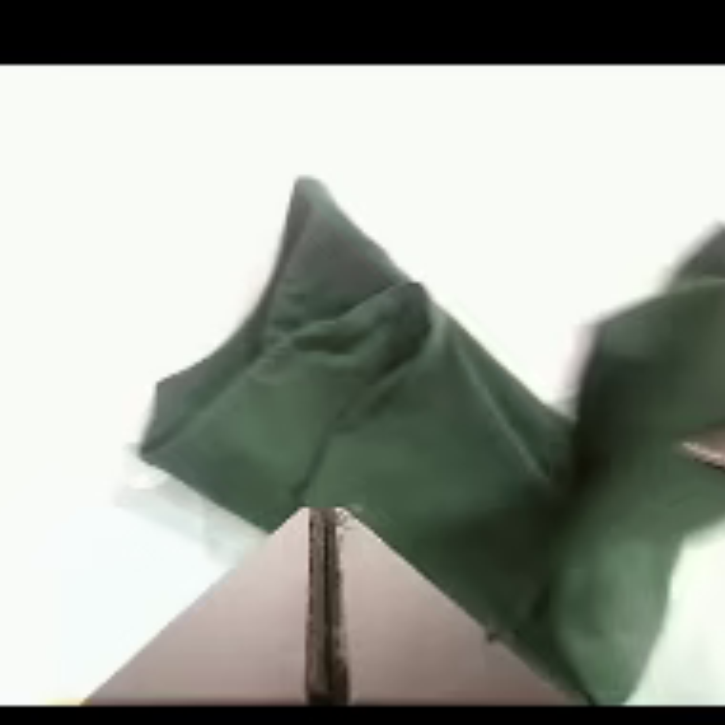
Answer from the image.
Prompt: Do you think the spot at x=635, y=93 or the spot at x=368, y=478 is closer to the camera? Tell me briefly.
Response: The spot at x=368, y=478 sits closer.

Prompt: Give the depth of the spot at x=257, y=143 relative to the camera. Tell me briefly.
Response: Around 49.8 cm.

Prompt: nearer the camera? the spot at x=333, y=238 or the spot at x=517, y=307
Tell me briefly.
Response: The spot at x=333, y=238 is closer to the camera.

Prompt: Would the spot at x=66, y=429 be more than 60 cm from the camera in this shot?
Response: nope

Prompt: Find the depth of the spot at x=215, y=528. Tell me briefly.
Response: Approximately 44.7 cm.

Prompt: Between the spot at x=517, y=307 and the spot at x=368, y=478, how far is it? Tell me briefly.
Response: About 16.6 cm, straight-line.

